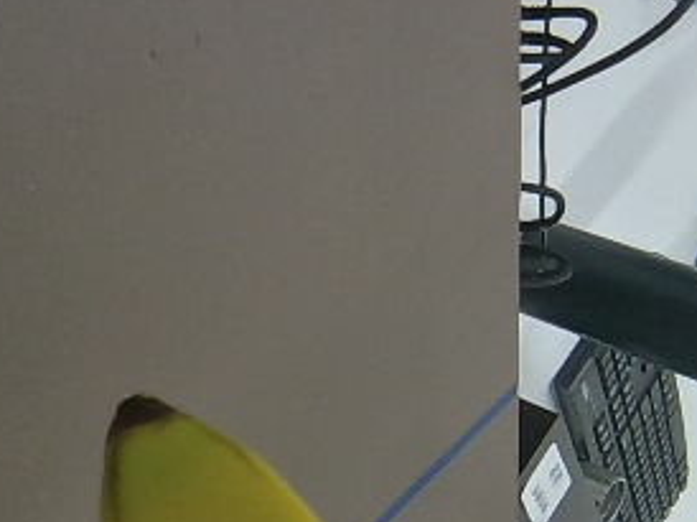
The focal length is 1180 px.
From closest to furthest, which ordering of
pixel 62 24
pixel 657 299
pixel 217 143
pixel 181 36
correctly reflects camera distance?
1. pixel 62 24
2. pixel 181 36
3. pixel 217 143
4. pixel 657 299

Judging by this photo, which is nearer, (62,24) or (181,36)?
(62,24)

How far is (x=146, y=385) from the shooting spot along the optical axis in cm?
44.3

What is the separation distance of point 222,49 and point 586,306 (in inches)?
19.37

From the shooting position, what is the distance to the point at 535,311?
0.887 metres

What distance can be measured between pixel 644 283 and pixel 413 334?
296 millimetres

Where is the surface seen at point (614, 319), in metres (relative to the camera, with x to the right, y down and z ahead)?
(0.179, 0.042, 0.844)

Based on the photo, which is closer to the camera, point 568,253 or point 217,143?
point 217,143

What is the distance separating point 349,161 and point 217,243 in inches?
3.13

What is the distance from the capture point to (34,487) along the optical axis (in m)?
0.411

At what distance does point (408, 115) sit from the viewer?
1.722 ft

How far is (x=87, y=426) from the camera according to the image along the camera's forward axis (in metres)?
0.424

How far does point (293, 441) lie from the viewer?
21.28 inches

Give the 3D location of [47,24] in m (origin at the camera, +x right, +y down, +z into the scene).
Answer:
(-0.090, -0.071, 0.353)

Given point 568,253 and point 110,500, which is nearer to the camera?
point 110,500

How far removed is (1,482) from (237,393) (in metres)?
0.123

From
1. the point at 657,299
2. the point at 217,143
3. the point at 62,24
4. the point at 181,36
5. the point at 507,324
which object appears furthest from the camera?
the point at 657,299

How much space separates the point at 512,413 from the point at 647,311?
0.161 meters

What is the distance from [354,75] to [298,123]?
0.034 m

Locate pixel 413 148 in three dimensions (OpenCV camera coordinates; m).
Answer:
(0.027, -0.048, 0.538)

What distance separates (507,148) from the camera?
0.605 m

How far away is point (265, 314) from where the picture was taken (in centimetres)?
48.9

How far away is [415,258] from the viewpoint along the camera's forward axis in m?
0.570
